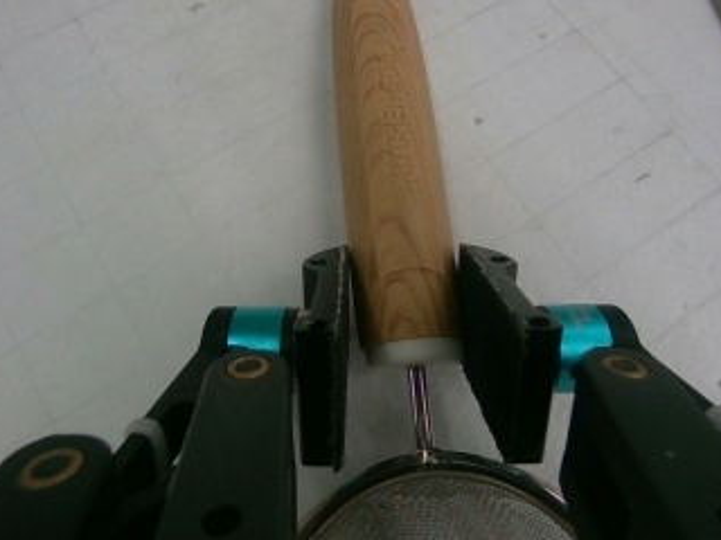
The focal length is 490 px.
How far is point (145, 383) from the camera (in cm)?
11.0
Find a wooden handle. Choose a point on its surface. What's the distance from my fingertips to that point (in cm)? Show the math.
Where the fingertips would meet: pixel (391, 298), depth ≈ 11.2 cm
Wooden handle: pixel (395, 196), depth ≈ 9.3 cm
Ahead = object depth − fingertip depth = 9.3 − 11.2 = -1.9 cm
Right of the fingertips ≈ -0.1 cm
Down from the fingertips ≈ -2.0 cm
Distance = √(ahead² + right² + down²) = √((-1.9)² + (-0.1)² + (-2.0)²) = 2.8 cm
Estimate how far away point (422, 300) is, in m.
0.085
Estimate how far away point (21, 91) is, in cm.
13.2
